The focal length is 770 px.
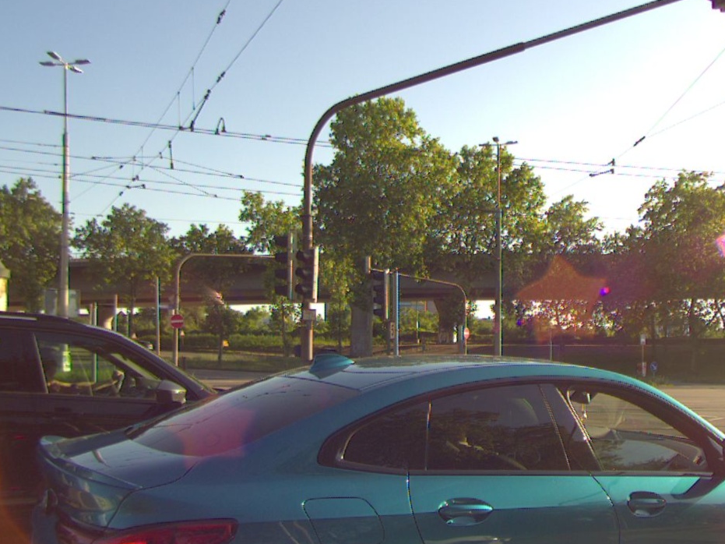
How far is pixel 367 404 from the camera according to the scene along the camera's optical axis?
2.74m

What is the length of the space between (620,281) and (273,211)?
117ft

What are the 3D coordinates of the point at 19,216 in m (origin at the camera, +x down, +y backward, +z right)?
(-4.52, -71.82, -30.28)

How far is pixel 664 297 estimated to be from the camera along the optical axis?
66234 millimetres

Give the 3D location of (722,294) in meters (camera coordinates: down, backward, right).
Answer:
(1.97, -67.86, 33.01)

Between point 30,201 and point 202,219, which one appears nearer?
point 202,219

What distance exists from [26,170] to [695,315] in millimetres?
61168

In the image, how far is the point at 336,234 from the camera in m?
49.4

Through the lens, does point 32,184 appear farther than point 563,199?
No

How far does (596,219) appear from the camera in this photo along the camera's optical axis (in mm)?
76610

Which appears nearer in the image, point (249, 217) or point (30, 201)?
point (249, 217)

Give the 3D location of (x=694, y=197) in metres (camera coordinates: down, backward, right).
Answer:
(-6.17, -64.59, 28.58)

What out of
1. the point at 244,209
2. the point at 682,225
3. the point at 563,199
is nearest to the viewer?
the point at 244,209

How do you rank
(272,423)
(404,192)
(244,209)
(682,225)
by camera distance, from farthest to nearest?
(682,225) > (244,209) > (404,192) > (272,423)

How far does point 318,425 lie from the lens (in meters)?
2.62

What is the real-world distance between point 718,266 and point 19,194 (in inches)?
2466

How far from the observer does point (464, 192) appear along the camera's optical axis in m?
53.2

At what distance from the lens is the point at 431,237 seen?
56.4 meters

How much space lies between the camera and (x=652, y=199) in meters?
72.9

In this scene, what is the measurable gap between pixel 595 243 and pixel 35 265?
53233 mm

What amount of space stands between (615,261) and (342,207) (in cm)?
3955

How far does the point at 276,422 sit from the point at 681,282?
228 ft

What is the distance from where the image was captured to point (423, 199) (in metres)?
47.4
